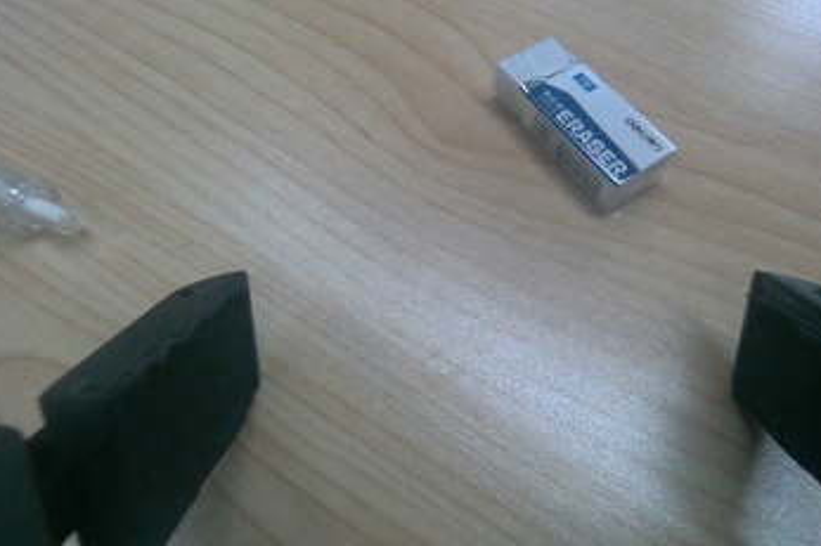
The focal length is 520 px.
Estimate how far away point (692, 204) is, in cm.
11.6
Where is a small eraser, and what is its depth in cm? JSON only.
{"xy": [602, 138], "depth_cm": 11.1}
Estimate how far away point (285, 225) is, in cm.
11.4
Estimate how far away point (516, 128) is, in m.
0.126
